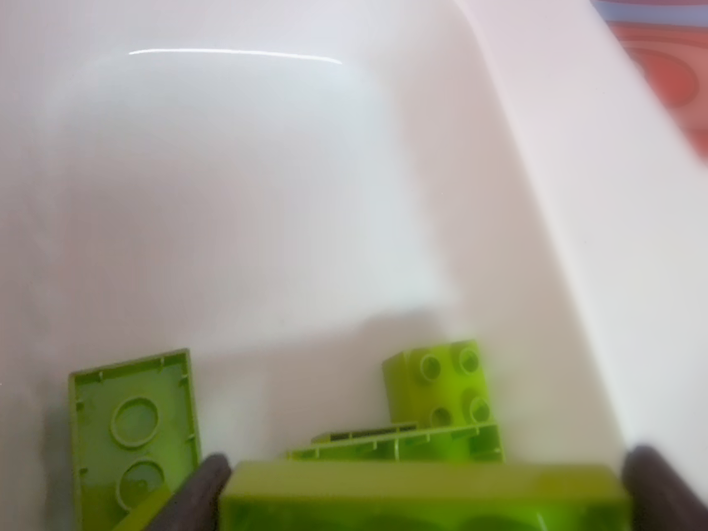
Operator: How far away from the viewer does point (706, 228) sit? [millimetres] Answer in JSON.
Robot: {"result_mm": 321}
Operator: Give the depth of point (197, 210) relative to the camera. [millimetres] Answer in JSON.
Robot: {"result_mm": 212}
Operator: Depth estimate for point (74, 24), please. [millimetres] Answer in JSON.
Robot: {"result_mm": 190}
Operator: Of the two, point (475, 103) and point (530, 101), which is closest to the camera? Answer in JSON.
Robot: {"result": "point (475, 103)"}
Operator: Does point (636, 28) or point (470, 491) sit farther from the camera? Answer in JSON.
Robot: {"result": "point (636, 28)"}
